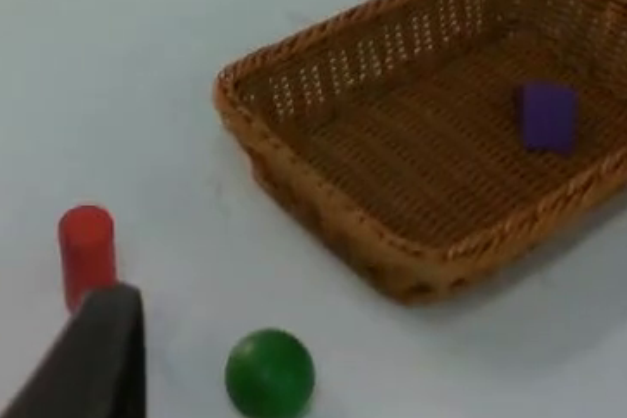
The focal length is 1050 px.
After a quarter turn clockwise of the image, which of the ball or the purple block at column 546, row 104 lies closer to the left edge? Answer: The ball.
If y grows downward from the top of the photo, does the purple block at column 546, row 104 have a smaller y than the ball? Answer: Yes.
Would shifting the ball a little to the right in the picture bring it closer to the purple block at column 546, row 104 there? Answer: Yes.
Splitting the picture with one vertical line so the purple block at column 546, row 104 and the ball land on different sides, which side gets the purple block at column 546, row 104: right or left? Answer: Right.
